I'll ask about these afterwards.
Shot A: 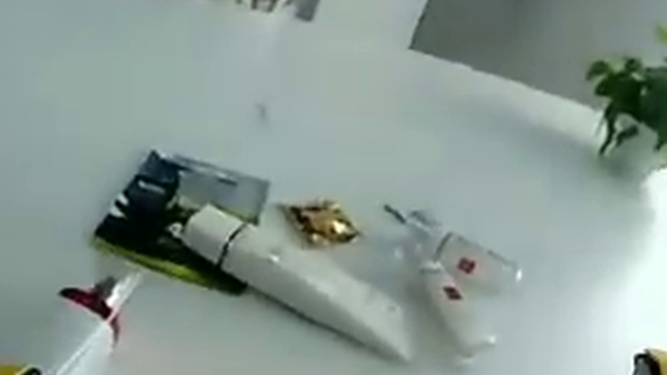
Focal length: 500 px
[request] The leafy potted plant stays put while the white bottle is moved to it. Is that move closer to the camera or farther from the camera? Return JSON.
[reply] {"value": "farther"}
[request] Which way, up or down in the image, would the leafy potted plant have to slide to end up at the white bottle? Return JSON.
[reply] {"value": "down"}
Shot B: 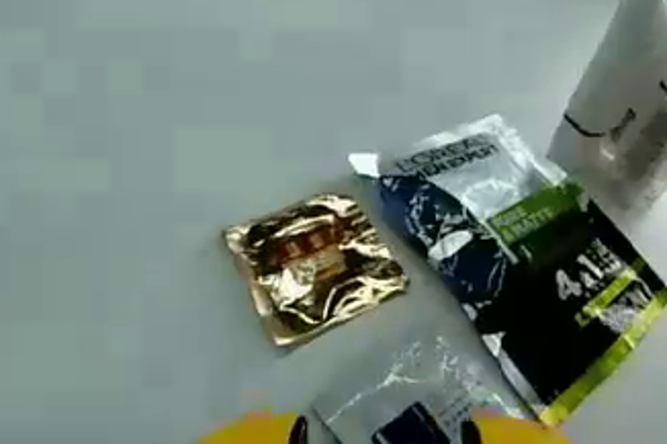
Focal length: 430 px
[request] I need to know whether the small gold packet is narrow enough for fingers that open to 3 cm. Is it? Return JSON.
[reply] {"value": false}
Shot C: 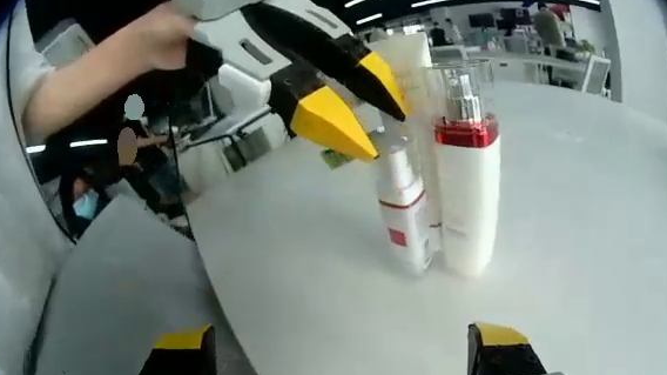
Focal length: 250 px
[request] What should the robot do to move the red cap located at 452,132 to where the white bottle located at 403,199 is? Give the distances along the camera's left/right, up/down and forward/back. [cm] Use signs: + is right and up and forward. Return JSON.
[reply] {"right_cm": -2.4, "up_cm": -3.7, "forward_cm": 3.1}
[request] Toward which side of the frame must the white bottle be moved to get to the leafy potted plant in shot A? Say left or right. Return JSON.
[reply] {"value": "right"}
